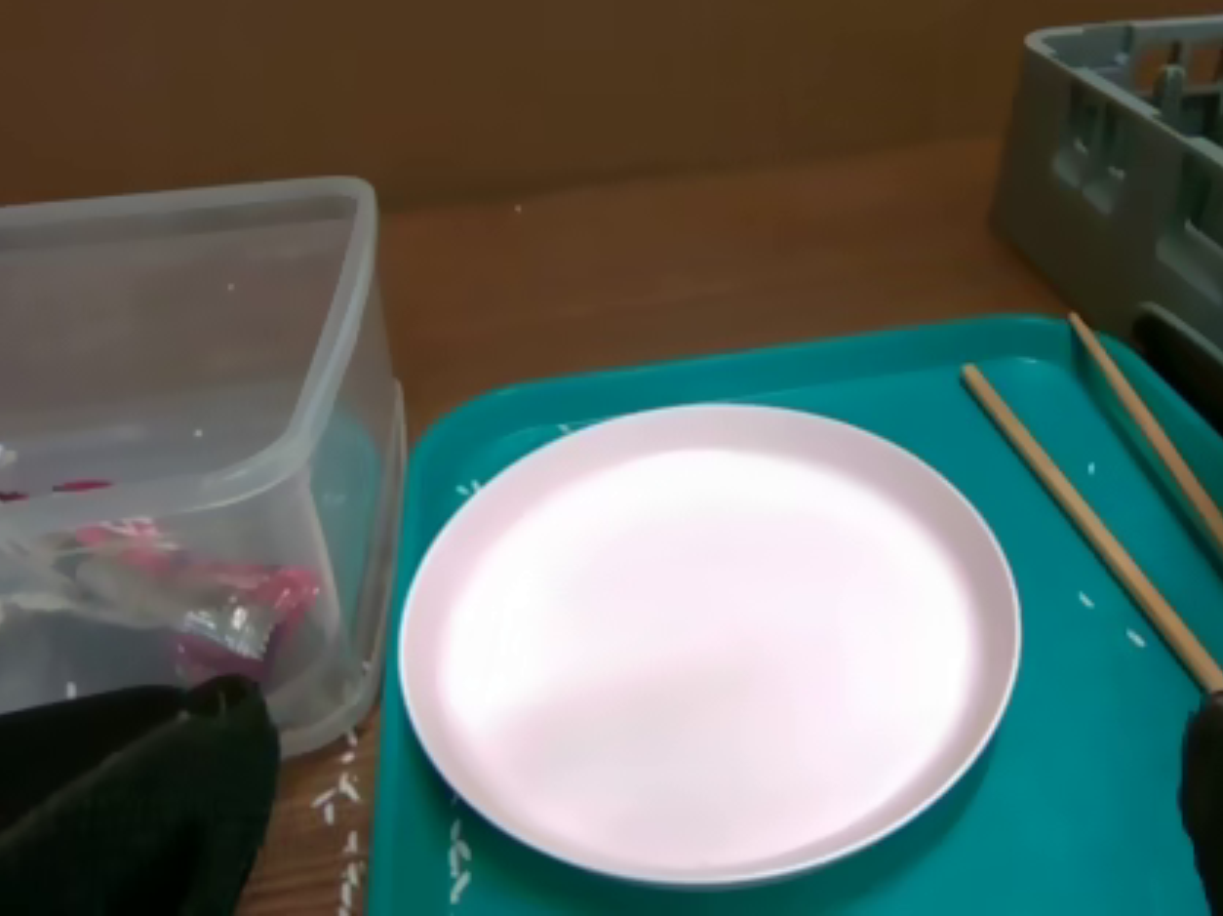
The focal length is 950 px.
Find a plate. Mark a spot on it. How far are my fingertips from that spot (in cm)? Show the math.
Where the fingertips would meet: pixel (723, 728), depth: about 9.5 cm
Plate: pixel (709, 630), depth: about 30.0 cm
Forward = object depth - fingertip depth = 30.0 - 9.5 = 20.5 cm
Right of the fingertips: about -0.7 cm
Down from the fingertips: about 4.2 cm
Distance = sqrt(forward^2 + right^2 + down^2) = sqrt(20.5^2 + (-0.7)^2 + 4.2^2) = 20.9 cm
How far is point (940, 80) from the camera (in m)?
0.62
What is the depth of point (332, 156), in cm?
55.7
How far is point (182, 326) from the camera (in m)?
0.36
